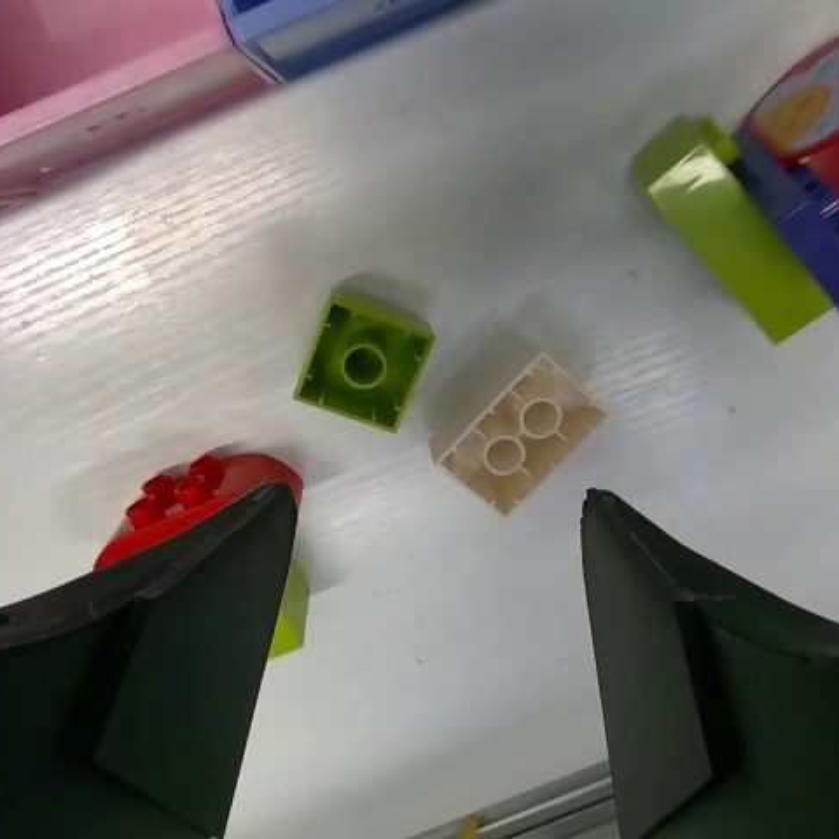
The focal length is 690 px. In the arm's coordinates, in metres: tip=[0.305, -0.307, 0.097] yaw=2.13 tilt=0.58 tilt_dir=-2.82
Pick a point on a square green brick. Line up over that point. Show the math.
Square green brick: at (369, 353)
Going straight down, the gripper lands at: (406, 423)
Error right in the picture ≈ -0.010 m
Error up in the picture ≈ 0.019 m
Picture right, in the arm's axes = (cos(yaw), sin(yaw)) = (cos(2.13), sin(2.13)) = (-0.531, 0.848)
Picture up, in the arm's axes = (-sin(yaw), cos(yaw)) = (-0.848, -0.531)
Move = error right × picture right + error up × picture up = -0.010 × (-0.531, 0.848) + 0.019 × (-0.848, -0.531) = (-0.011, -0.019) m
Target = tip + move = (0.305, -0.307) + (-0.011, -0.019) = (0.294, -0.326) m
Length of the move = √((-0.011)² + (-0.019)²) = 0.022 m
Lined up already (within 0.02 m)? 0.022 ≥ 0.02, so no
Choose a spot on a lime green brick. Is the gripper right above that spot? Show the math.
Lime green brick: at (684, 173)
Going straight down, the gripper lands at: (406, 423)
Error right in the picture ≈ 0.072 m
Error up in the picture ≈ 0.069 m
Picture right, in the arm's axes = (cos(yaw), sin(yaw)) = (cos(2.13), sin(2.13)) = (-0.531, 0.848)
Picture up, in the arm's axes = (-sin(yaw), cos(yaw)) = (-0.848, -0.531)
Move = error right × picture right + error up × picture up = 0.072 × (-0.531, 0.848) + 0.069 × (-0.848, -0.531) = (-0.097, 0.024) m
Target = tip + move = (0.305, -0.307) + (-0.097, 0.024) = (0.208, -0.283) m
Length of the move = √((-0.097)² + 0.024²) = 0.100 m
Lined up (within 0.02 m)? 0.100 ≥ 0.02, so no
